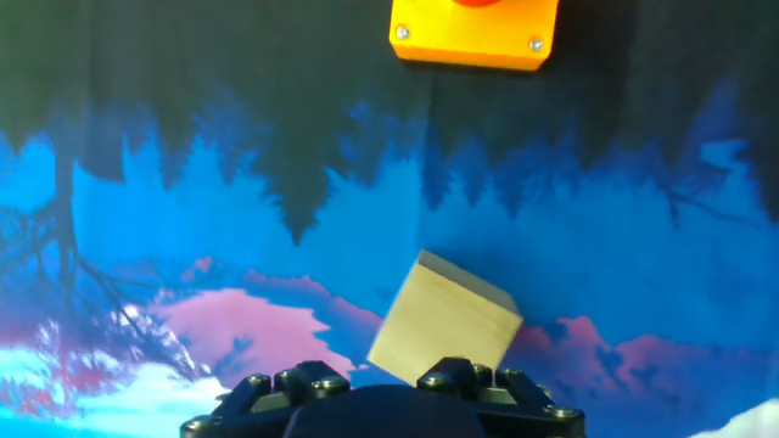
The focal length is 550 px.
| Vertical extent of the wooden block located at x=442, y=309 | 6 centimeters |
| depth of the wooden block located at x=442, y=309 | 28 centimeters |
